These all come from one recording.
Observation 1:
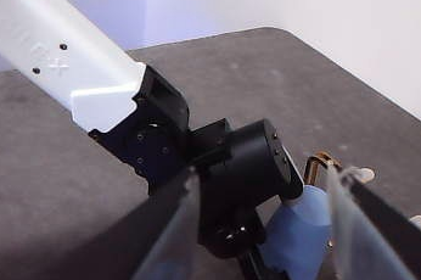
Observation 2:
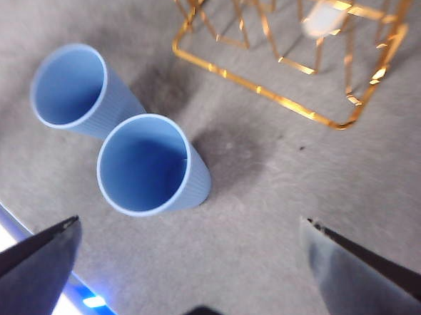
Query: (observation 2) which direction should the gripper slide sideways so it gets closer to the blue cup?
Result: left
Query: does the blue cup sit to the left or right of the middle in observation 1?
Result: right
